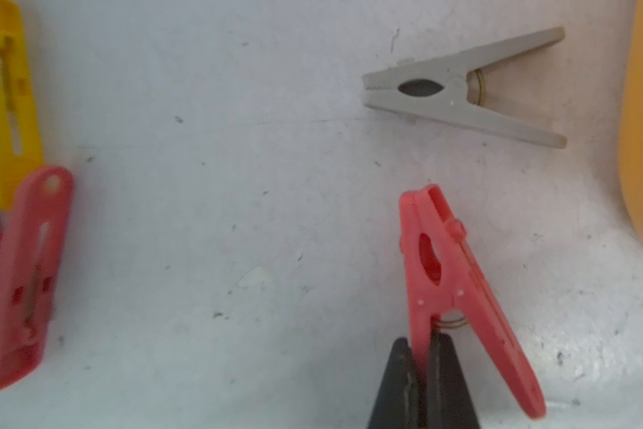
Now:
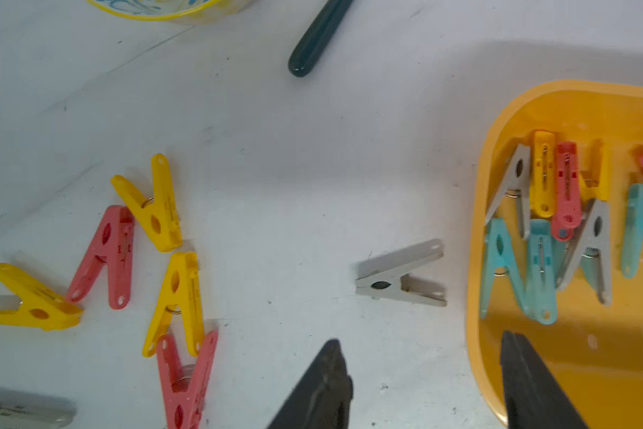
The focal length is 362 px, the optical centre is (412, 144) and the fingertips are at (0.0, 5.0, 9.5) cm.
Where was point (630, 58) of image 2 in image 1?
out of view
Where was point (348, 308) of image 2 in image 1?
[347, 143]
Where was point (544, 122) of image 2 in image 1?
out of view
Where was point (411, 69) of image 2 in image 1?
out of view
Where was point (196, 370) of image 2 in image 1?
[8, 241]
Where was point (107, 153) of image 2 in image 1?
out of view
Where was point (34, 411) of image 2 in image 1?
out of view
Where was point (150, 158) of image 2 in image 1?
out of view
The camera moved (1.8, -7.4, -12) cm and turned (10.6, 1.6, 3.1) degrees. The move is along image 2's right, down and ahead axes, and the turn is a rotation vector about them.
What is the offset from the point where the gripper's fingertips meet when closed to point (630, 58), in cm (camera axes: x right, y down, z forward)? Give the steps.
In image 1: out of view, so can't triangulate
Estimated depth ≈ 25.2 cm
Right of the camera ≈ 15.2 cm
Down from the camera ≈ -5.6 cm
From the fingertips = (right, down, depth) - fingertips = (15.2, -5.6, 25.2) - (0.0, 5.0, 9.5) = (15.2, -10.6, 15.7) cm
Between the fingers? no
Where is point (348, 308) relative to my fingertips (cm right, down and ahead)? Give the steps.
In image 1: (347, 143)
Lens distortion: small, but non-square pixels can throw off triangulation
Estimated depth ≈ 22.1 cm
Right of the camera ≈ -3.9 cm
Down from the camera ≈ 9.3 cm
From the fingertips = (right, down, depth) - fingertips = (-3.9, 9.3, 22.1) - (0.0, 5.0, 9.5) = (-3.9, 4.3, 12.6) cm
Between the fingers? no
